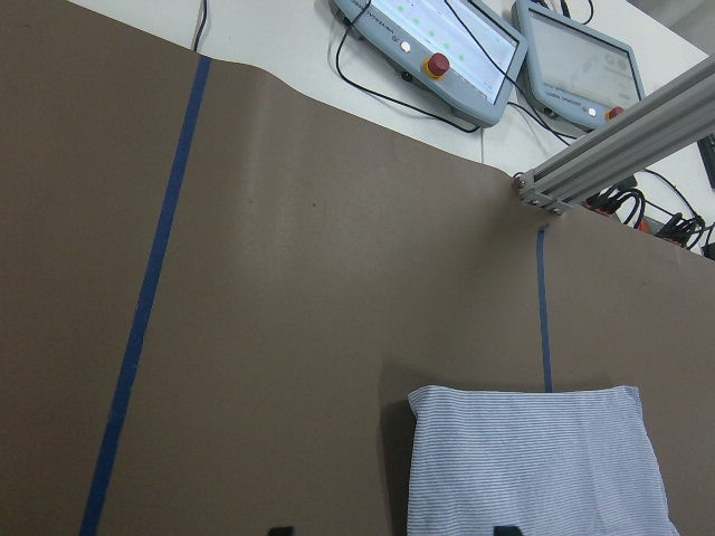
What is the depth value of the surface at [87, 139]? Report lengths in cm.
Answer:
39.8
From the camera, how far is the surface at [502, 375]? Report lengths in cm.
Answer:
51.4
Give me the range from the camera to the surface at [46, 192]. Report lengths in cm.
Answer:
37.2
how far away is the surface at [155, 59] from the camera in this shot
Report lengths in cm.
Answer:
44.7
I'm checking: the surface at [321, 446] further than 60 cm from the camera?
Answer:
No.
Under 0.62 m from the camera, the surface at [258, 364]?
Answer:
Yes.
